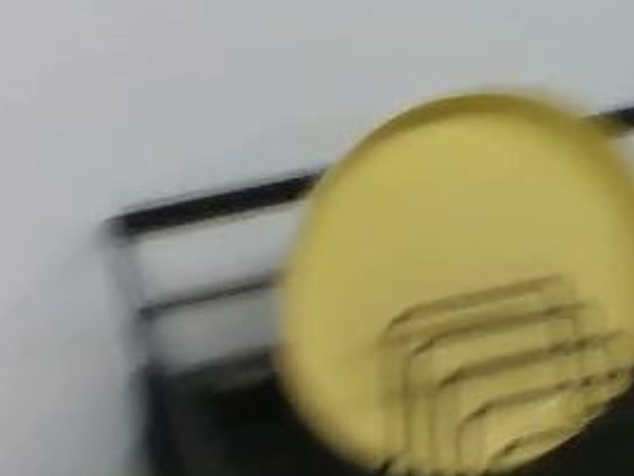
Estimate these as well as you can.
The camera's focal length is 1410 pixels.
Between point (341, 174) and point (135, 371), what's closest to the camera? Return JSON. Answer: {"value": "point (341, 174)"}
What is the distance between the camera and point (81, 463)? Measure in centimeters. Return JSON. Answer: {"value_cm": 79.5}
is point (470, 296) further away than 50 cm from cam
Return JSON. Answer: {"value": true}
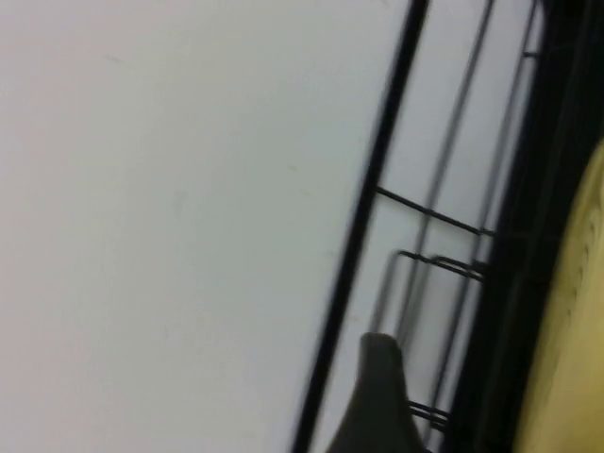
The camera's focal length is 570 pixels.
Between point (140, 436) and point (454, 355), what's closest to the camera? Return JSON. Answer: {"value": "point (140, 436)"}
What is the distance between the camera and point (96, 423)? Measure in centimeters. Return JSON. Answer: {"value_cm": 31.7}
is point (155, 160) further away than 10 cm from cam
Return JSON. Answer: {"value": true}
